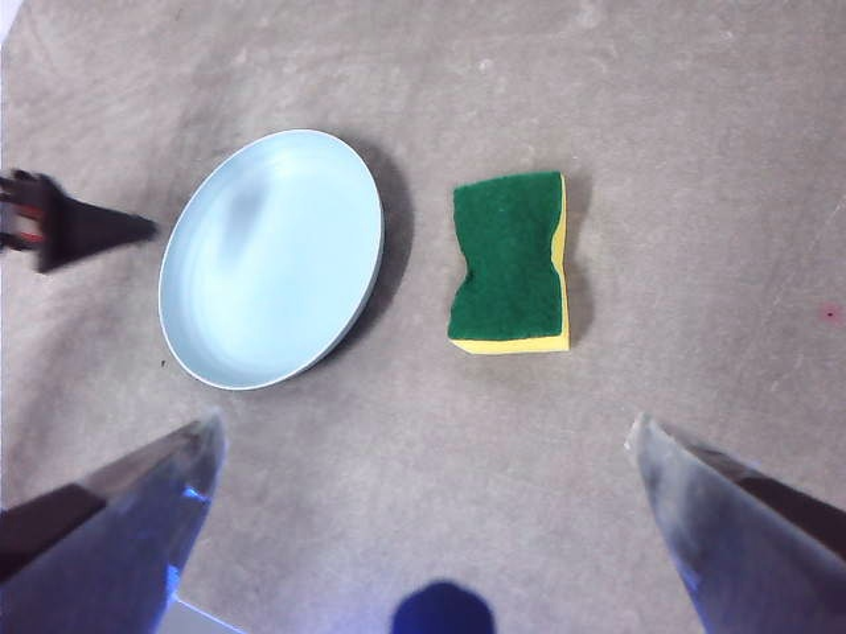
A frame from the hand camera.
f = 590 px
how far forward along the gripper's pointing direction is the sponge relative to the finger tips
Options: 35.8 cm | 19.6 cm
Answer: 19.6 cm
The sponge right of the gripper?
Options: Yes | No
Answer: Yes
Work out how far the gripper fingertips are from the plate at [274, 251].
Options: 21.5 cm | 35.9 cm | 7.7 cm | 12.9 cm
Answer: 35.9 cm
